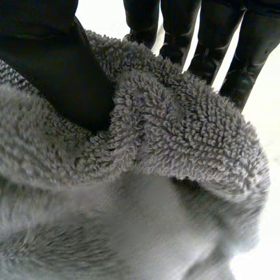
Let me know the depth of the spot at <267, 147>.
0.597 meters.
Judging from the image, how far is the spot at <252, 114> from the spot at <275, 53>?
0.167 meters.
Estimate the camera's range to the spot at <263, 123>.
0.605 meters.
